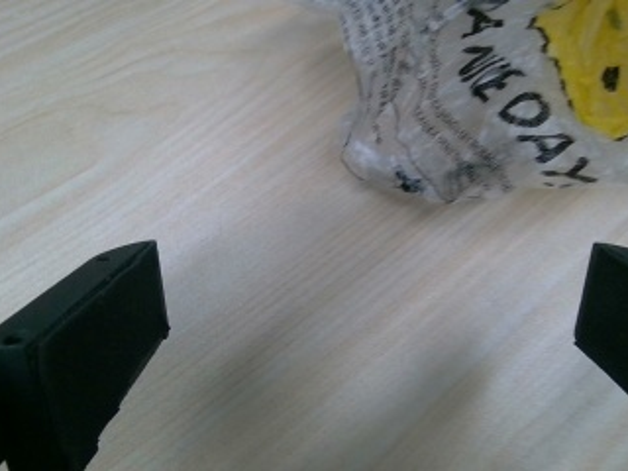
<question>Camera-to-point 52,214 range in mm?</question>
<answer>141</answer>
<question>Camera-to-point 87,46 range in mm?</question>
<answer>164</answer>
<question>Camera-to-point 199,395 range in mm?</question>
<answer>122</answer>
